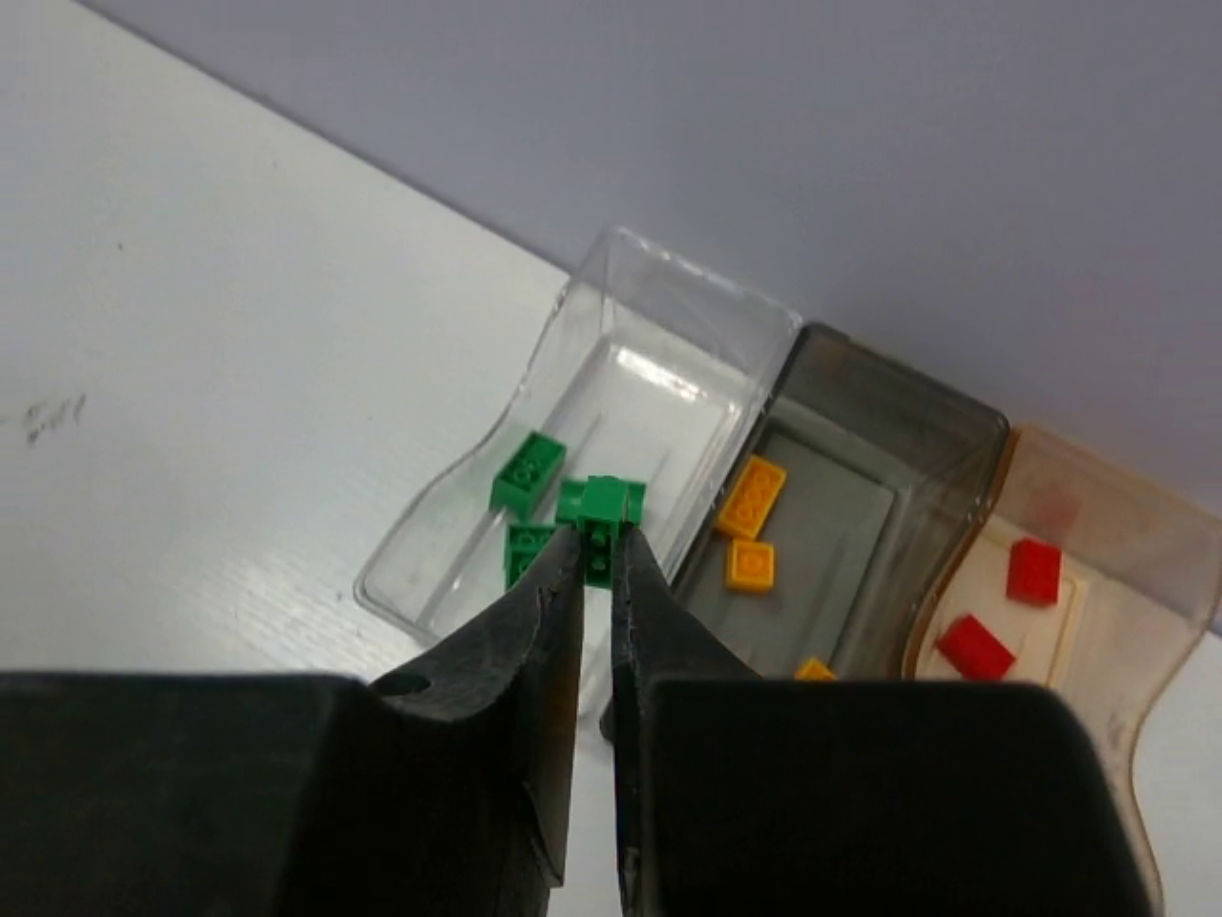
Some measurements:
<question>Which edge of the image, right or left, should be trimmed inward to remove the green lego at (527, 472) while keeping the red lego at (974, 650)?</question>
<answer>left</answer>
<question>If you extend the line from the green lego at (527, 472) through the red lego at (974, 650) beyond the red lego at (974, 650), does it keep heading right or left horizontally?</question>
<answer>right</answer>
